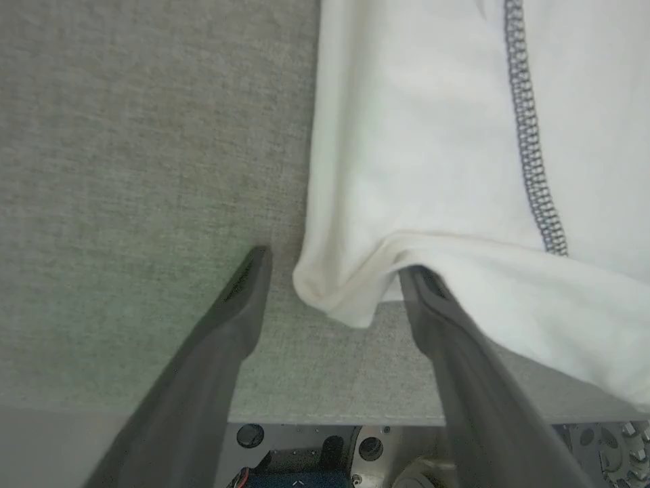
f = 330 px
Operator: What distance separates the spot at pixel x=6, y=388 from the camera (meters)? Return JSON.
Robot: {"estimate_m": 0.098}
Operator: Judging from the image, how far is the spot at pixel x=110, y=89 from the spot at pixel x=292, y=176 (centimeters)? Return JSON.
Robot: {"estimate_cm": 5.3}
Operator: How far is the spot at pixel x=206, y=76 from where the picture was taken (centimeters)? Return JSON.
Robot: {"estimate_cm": 8.8}
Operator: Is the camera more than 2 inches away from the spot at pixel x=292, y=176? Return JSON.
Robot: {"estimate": true}
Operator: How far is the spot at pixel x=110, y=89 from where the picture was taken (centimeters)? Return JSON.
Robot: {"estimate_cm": 8.5}
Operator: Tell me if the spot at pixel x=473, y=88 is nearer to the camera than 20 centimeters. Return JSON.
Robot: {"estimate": true}
